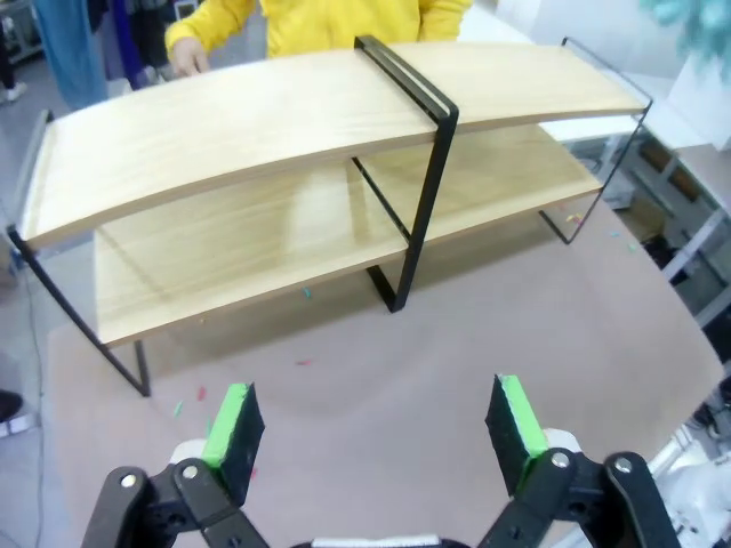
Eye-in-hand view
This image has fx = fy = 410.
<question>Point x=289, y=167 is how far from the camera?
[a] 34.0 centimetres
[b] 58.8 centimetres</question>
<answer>a</answer>
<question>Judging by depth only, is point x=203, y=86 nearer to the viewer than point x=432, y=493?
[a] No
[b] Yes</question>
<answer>b</answer>
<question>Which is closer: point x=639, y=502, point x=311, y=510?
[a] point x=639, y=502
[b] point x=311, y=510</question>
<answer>a</answer>
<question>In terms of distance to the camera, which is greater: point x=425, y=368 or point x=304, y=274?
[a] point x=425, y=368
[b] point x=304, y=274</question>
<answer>a</answer>
